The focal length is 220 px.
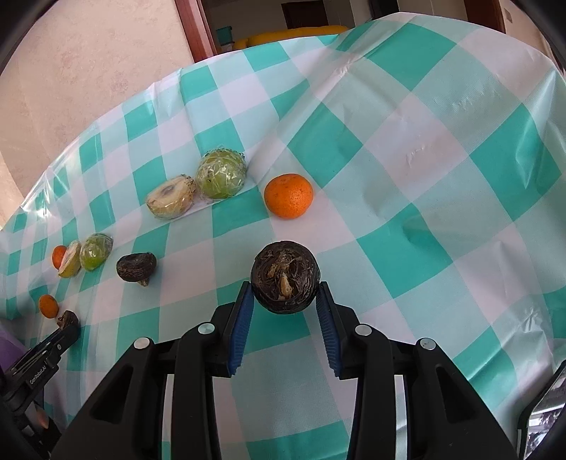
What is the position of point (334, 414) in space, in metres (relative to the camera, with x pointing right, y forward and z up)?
(0.027, 0.086, -0.097)

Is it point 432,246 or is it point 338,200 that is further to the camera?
point 338,200

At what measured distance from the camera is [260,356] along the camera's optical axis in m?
0.12

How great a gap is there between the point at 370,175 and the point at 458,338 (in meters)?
0.13

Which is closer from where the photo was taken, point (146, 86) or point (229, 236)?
point (229, 236)

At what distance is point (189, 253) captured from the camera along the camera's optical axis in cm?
19.2

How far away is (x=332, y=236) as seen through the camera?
0.553 feet

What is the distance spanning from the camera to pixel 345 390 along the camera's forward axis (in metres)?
0.09

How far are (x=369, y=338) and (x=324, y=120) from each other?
6.37 inches

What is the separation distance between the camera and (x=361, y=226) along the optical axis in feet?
0.54

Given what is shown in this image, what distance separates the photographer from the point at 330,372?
104 millimetres

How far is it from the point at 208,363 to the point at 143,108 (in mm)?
372

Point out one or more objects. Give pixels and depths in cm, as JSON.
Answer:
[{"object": "round dark fruit", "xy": [286, 281], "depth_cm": 10.7}]

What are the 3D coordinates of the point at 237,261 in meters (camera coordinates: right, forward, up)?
(-0.038, 0.173, -0.021)

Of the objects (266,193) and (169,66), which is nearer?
(266,193)

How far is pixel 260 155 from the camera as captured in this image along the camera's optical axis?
22.9 centimetres

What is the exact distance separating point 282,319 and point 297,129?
0.527ft

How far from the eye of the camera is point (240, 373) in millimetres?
112
